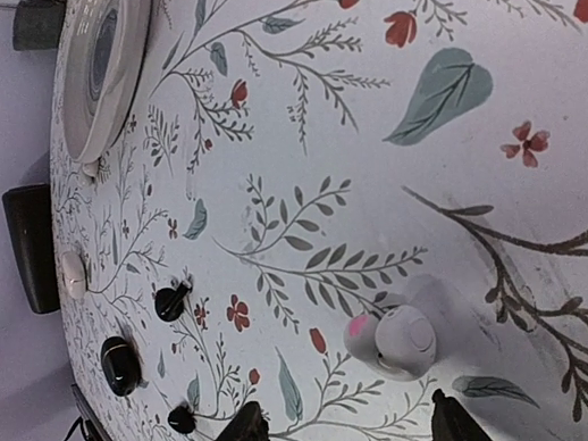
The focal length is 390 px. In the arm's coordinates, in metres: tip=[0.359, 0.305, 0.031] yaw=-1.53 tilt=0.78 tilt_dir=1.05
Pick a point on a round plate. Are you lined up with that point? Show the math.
Round plate: pixel (107, 91)
Where the gripper would land if lowered straight down: (397, 385)
Offset right in the image ~ -0.181 m
Offset up in the image ~ 0.127 m
Image right, in the arm's axes = (cos(yaw), sin(yaw)) = (cos(-1.53), sin(-1.53)) = (0.041, -0.999)
Image up, in the arm's axes = (-sin(yaw), cos(yaw)) = (0.999, 0.041)
Move = offset right * image right + offset up * image up = -0.181 * (0.041, -0.999) + 0.127 * (0.999, 0.041) = (0.119, 0.186) m
Goal = tip + move = (0.359, 0.305) + (0.119, 0.186) = (0.478, 0.491) m
Distance to move = sqrt(0.119**2 + 0.186**2) = 0.221 m
Lined up (within 0.02 m)? 0.221 >= 0.02, so no
